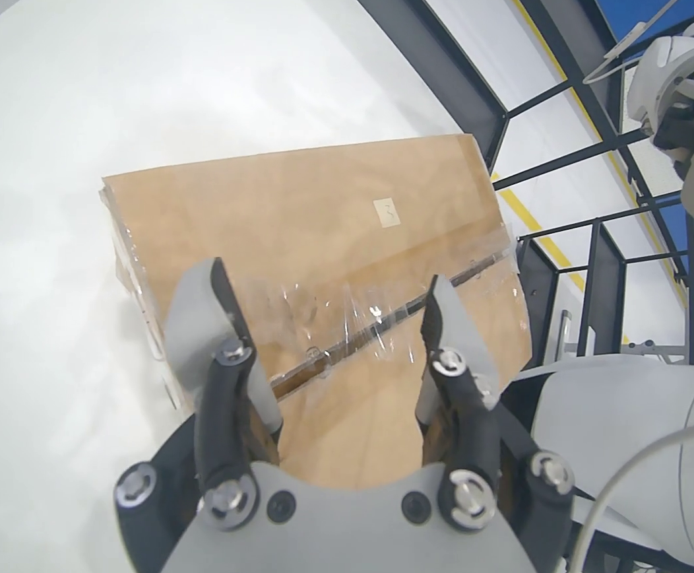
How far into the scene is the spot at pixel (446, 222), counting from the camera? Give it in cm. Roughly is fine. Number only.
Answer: 26
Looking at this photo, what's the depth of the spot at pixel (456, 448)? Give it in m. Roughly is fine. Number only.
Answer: 0.07
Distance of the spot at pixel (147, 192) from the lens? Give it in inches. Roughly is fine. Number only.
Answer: 6
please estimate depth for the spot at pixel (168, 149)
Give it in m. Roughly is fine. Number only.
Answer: 0.30
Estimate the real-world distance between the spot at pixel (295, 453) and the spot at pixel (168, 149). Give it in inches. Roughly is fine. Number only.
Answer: 12
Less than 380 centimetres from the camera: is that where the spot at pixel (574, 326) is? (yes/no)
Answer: yes
